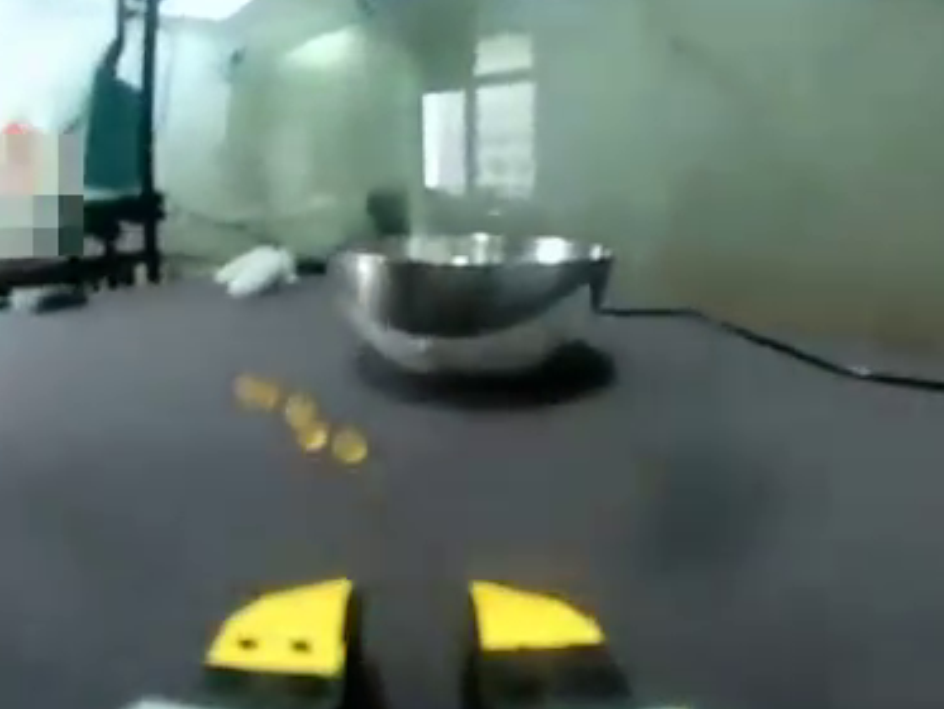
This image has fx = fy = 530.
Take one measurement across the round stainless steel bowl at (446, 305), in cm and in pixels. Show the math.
True span ≈ 15.8 cm
Edges: (345, 303), (598, 303)
Apparent span = 598 - 345 = 253 px
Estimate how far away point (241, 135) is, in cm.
126.6
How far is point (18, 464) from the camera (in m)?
0.232
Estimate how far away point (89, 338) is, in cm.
50.5
